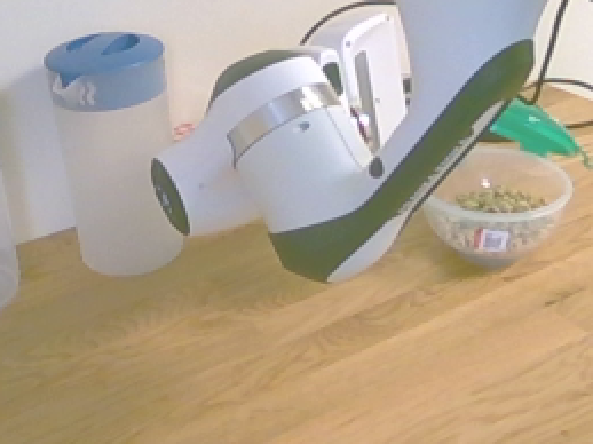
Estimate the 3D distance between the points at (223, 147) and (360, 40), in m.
0.199
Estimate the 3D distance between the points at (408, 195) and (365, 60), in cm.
24.5
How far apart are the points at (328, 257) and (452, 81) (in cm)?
17.1
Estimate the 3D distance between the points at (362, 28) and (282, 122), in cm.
19.0
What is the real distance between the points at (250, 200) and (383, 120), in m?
0.177
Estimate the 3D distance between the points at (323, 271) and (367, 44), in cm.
25.0
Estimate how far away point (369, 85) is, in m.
0.826
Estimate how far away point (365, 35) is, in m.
0.814
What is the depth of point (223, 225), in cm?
73.5
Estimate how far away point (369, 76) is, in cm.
82.5
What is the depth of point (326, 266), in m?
0.647
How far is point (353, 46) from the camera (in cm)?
80.7
